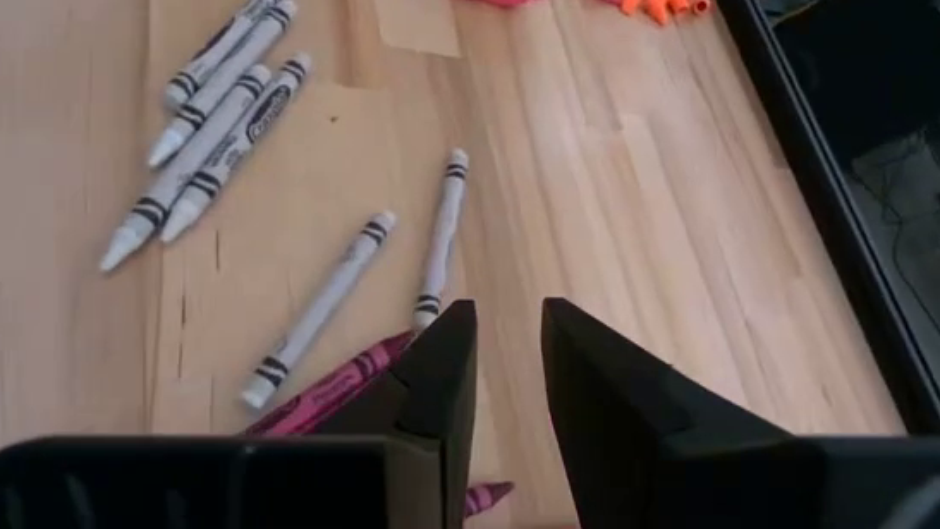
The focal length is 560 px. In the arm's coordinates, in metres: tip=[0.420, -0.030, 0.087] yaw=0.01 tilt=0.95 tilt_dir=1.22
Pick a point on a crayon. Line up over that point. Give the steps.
Crayon: pixel (284, 358)
Spot straight below the gripper: (365, 405)
Gap right in the image ≈ -0.029 m
Gap up in the image ≈ 0.010 m
Image right, in the arm's axes = (cos(yaw), sin(yaw)) = (cos(0.01), sin(0.01)) = (1.000, 0.010)
Image up, in the arm's axes = (-sin(yaw), cos(yaw)) = (-0.010, 1.000)
Move = gap right × image right + gap up × image up = -0.029 × (1.000, 0.010) + 0.010 × (-0.010, 1.000) = (-0.029, 0.010) m
New position = tip + move = (0.420, -0.030) + (-0.029, 0.010) = (0.391, -0.020) m
Distance to move = √((-0.029)² + 0.010²) = 0.031 m
Lined up before the move (within 0.02 m)? 0.031 ≥ 0.02, so no
